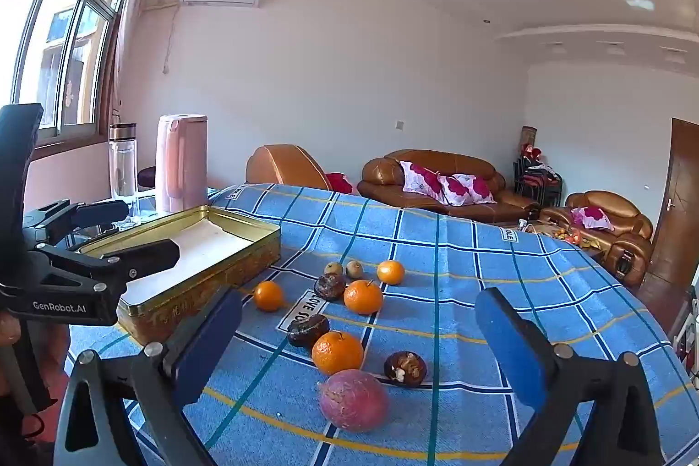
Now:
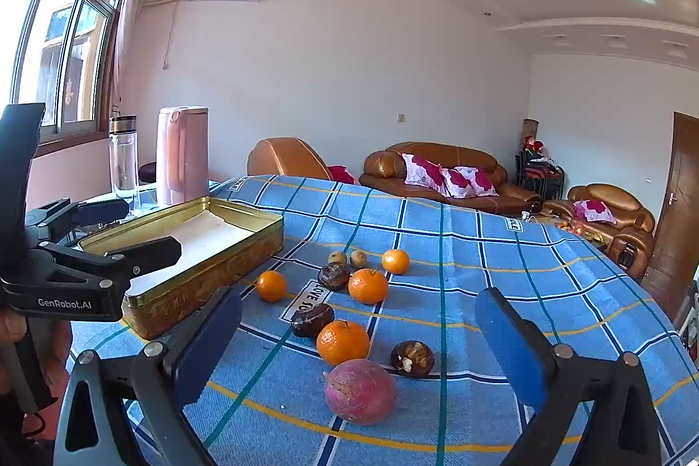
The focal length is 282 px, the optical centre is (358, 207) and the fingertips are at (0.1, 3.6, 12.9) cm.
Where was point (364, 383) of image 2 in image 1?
[357, 393]
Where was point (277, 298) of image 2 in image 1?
[274, 307]
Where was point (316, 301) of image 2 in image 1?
[312, 311]
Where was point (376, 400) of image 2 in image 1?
[369, 409]
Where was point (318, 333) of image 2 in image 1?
[314, 344]
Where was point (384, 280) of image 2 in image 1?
[379, 291]
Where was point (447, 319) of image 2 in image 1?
[440, 330]
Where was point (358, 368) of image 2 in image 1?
[352, 378]
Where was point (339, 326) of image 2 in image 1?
[334, 337]
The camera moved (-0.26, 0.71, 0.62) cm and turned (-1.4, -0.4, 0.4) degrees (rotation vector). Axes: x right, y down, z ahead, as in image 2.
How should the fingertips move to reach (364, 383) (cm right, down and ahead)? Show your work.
Match in image 1: (357, 393)
Lens distortion: too large to triangulate
Depth by eye ≈ 15.9 cm
Right of the camera ≈ 0.5 cm
Down from the camera ≈ 11.5 cm
From the fingertips = (right, down, depth) − fingertips = (0.5, 11.5, 15.9) − (0.1, 3.6, 12.9) = (0.4, 7.9, 3.0) cm
Is that point where the fingertips would close? no
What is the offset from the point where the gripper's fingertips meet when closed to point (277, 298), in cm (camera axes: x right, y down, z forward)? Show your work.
Match in image 1: (274, 307)
Lens distortion: small
Without the rotation = (274, 307) rotated by (1.4, 0.4, -0.4) degrees = (277, 300)
Disparity in y = 300 − 298 = 2 px, too small to triangulate
Depth by eye ≈ 30.0 cm
Right of the camera ≈ -9.1 cm
Down from the camera ≈ 10.2 cm
From the fingertips = (right, down, depth) − fingertips = (-9.1, 10.2, 30.0) − (0.1, 3.6, 12.9) = (-9.2, 6.6, 17.1) cm
Is that point where the fingertips would close? no
